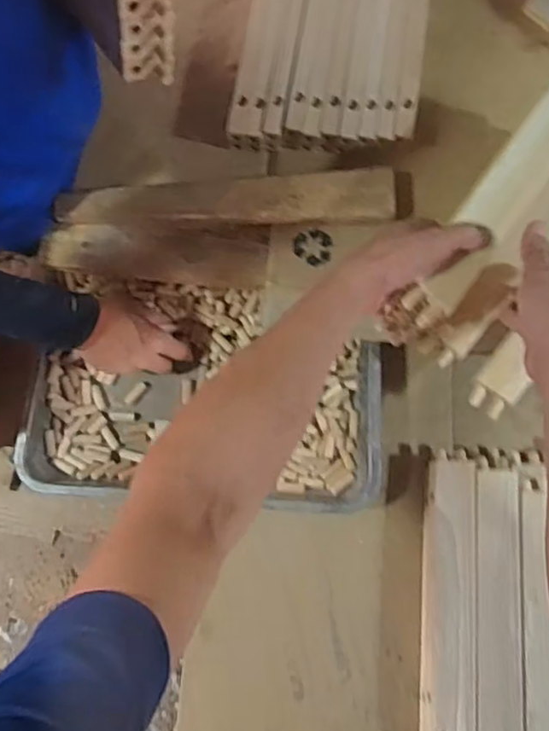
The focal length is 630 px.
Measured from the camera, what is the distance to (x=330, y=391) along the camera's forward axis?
0.735 meters

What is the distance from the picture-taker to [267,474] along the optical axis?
44.5 cm

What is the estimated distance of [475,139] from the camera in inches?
28.57

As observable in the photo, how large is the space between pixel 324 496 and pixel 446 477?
0.133 m

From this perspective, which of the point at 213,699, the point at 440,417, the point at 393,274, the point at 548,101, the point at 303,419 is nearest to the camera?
the point at 303,419

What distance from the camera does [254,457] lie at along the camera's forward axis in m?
0.434

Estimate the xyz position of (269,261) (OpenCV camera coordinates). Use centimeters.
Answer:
(-0.6, -11.6, 70.0)

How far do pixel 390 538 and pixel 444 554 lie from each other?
5.9 centimetres

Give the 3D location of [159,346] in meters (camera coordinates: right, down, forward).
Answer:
(-0.126, -0.021, 0.685)

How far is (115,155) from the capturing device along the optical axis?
72.3cm

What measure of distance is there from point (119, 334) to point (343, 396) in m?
0.265

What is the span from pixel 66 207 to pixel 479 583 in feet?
1.940

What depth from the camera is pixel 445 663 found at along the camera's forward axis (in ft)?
2.157

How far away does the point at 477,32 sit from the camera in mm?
789

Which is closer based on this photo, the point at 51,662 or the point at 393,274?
the point at 51,662

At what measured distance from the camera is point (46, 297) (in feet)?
1.901

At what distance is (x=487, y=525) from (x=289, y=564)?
0.212 metres

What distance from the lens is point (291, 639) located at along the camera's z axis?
68.8 centimetres

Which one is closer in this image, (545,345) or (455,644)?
(545,345)

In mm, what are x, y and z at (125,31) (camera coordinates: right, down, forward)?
(-119, -268, 485)

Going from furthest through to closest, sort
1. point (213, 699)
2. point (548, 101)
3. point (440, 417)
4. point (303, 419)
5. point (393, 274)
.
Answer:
1. point (440, 417)
2. point (213, 699)
3. point (548, 101)
4. point (393, 274)
5. point (303, 419)

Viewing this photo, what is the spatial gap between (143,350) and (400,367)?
298 mm

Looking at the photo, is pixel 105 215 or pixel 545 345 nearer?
pixel 545 345
